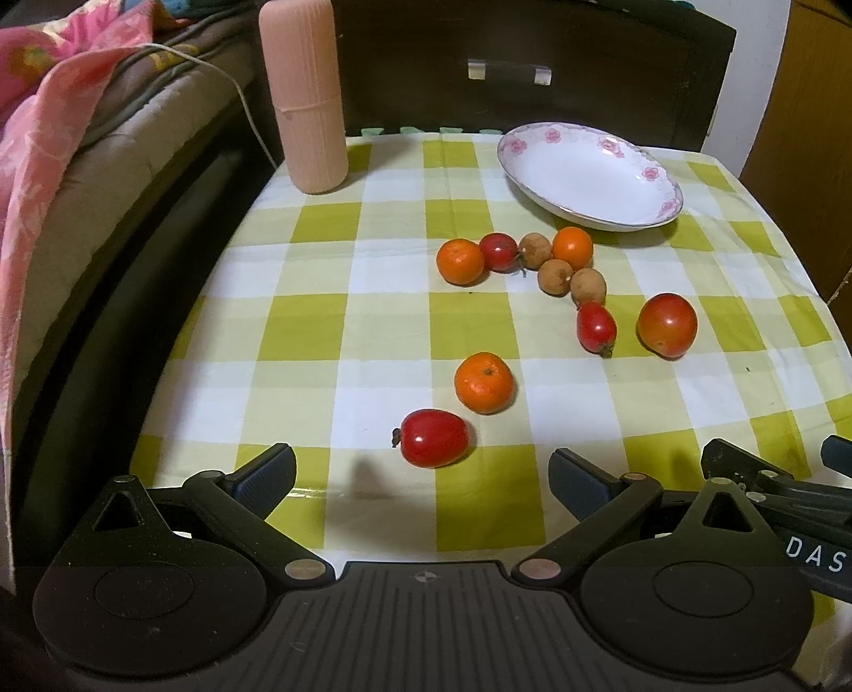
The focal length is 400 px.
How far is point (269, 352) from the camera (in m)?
0.239
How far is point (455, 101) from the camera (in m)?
0.378
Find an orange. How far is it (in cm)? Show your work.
Location: (483, 380)
Edge pixels: (463, 362), (506, 405)
Span in pixels = sqrt((506 - 463)**2 + (405 - 362)**2) = 61 px
True span ~ 3.3 cm
Depth = focal length * true span / span in pixels = 400 * 3.3 / 61 = 21.6 cm
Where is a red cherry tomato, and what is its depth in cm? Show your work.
Location: (498, 248)
Edge pixels: (494, 232), (505, 271)
Span in pixels = sqrt((505 - 494)**2 + (271 - 232)**2) = 41 px
True span ~ 2.9 cm
Depth = focal length * true span / span in pixels = 400 * 2.9 / 41 = 28.3 cm
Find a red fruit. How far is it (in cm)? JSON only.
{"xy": [596, 325], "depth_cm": 23.0}
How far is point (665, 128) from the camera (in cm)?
36.4
